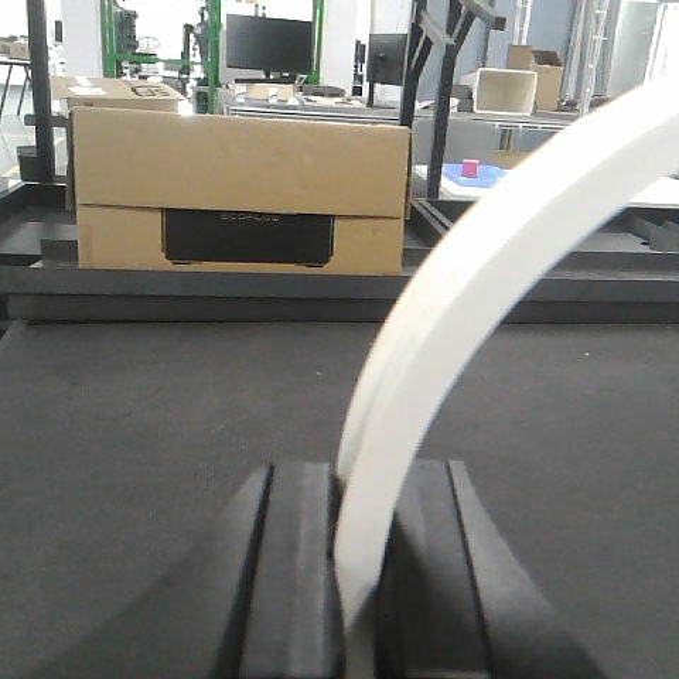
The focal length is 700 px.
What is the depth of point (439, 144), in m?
1.945
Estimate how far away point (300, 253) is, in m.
0.998
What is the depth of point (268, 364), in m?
0.888
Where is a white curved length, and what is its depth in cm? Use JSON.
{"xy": [570, 187], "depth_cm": 7.9}
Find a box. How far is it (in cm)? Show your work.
Pixel: (210, 191)
Edge pixels: (76, 187), (405, 202)
Span in the image = √((405 - 76)² + (202 - 187)²) = 329 px
Actual span ≈ 44.3 cm
Depth = focal length × actual span / span in the image = 700 × 44.3 / 329 = 94.3 cm
